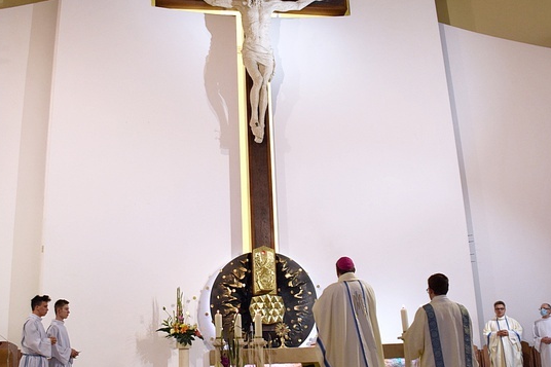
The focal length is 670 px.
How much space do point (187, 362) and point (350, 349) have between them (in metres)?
3.21

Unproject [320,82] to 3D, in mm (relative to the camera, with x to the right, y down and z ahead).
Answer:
(594, -1341, 8934)

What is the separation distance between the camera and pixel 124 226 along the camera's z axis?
26.1ft

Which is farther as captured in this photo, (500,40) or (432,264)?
(500,40)

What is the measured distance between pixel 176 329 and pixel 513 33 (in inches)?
283

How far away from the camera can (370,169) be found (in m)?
8.70

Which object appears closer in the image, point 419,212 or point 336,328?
point 336,328

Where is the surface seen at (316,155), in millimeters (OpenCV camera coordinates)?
(522, -357, 8646)

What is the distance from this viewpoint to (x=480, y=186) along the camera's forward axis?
9443 millimetres

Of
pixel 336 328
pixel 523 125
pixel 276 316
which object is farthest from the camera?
pixel 523 125

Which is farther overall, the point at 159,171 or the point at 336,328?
the point at 159,171

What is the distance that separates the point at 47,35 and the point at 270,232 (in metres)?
4.13

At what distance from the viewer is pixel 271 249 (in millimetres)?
7828

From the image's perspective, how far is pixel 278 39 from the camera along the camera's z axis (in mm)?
9124

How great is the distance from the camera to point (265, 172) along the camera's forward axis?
320 inches

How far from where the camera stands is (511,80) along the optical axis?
10.0m

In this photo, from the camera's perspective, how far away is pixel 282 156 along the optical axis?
339 inches

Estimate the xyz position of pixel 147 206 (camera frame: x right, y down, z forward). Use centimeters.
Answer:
(-155, 27, 810)

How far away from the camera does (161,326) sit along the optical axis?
305 inches

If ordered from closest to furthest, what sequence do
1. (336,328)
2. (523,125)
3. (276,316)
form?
(336,328) < (276,316) < (523,125)

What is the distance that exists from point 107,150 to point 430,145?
13.6ft

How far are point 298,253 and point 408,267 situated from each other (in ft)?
4.61

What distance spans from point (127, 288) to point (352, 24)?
4650mm
